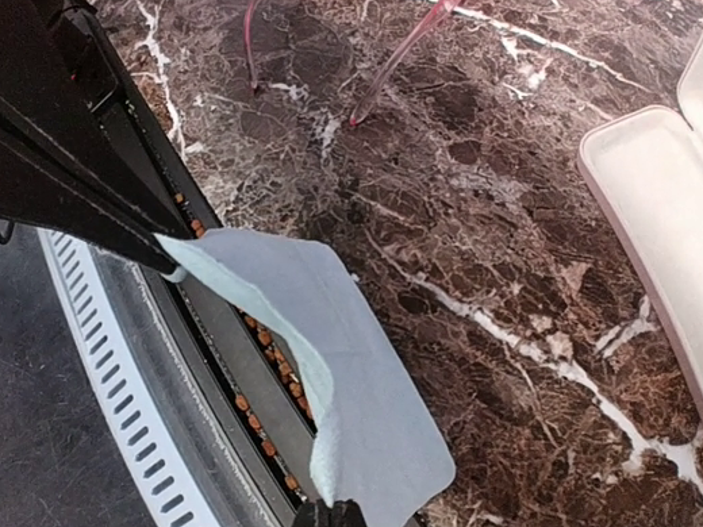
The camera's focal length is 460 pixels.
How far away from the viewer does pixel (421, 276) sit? 22.2 cm.
